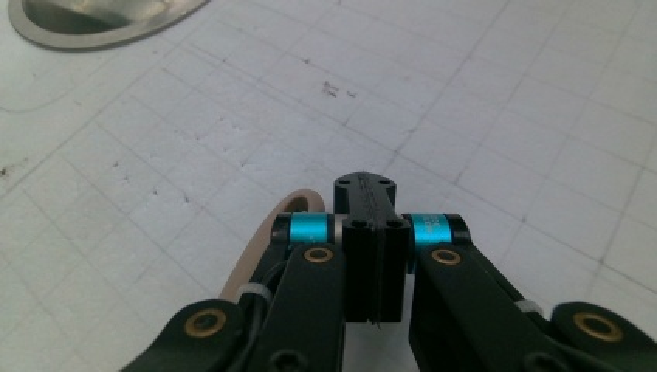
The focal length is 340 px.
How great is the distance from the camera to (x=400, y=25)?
0.521 ft

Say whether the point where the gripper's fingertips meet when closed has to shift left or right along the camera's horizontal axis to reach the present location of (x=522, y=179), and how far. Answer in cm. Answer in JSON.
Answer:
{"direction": "right", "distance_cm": 5.8}

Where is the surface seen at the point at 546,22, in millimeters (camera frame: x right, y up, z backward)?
(98, 73, -149)

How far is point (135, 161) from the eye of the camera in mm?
139

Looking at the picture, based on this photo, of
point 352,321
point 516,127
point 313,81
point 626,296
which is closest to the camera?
point 352,321

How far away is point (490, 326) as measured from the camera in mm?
50

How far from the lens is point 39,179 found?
14.1cm

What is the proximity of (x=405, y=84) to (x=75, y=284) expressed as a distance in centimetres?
14.6

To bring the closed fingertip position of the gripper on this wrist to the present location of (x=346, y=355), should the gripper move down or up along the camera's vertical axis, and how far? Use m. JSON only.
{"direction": "down", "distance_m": 0.043}

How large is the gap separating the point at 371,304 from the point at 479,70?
113mm

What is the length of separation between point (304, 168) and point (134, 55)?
117mm

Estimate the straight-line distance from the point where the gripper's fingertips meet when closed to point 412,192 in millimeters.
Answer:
21

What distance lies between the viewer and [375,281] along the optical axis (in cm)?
7.4

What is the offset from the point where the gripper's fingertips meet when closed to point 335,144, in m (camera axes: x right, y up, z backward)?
(-0.007, 0.022, -0.019)

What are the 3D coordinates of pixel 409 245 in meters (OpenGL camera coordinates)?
(0.019, -0.014, -0.076)

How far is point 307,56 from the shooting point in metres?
0.156

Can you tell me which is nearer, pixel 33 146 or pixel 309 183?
pixel 309 183

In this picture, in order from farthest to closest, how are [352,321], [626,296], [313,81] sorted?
[313,81] → [626,296] → [352,321]

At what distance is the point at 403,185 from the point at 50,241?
134 mm

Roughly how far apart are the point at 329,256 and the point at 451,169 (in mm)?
72

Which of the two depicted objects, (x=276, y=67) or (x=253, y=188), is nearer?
(x=253, y=188)

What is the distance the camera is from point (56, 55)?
178 millimetres

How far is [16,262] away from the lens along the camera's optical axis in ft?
0.405

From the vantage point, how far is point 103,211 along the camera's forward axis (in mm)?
130

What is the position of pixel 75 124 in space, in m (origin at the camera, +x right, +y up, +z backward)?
(-0.116, 0.028, -0.153)

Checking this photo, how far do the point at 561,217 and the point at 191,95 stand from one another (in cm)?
15.5
